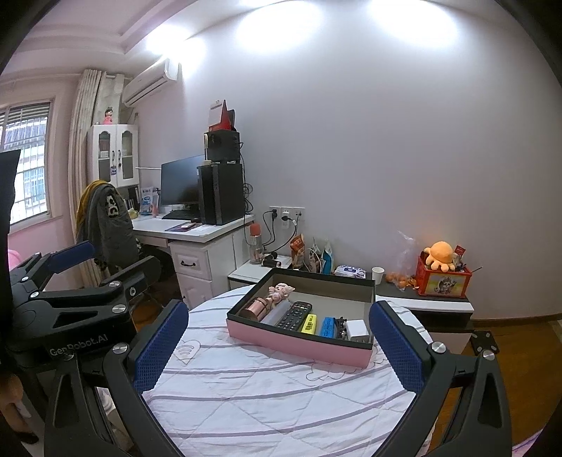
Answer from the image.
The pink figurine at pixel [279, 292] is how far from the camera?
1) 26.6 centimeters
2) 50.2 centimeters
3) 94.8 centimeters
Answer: 2
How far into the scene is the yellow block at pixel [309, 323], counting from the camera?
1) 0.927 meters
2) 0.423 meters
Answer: 2
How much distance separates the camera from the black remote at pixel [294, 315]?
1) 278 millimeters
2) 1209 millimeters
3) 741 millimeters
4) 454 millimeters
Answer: 4
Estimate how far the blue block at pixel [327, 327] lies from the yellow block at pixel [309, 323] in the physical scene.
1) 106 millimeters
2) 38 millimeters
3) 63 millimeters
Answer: 2
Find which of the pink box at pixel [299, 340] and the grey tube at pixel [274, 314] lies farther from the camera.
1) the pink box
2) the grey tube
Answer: 2
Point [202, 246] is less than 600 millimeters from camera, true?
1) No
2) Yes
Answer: 1
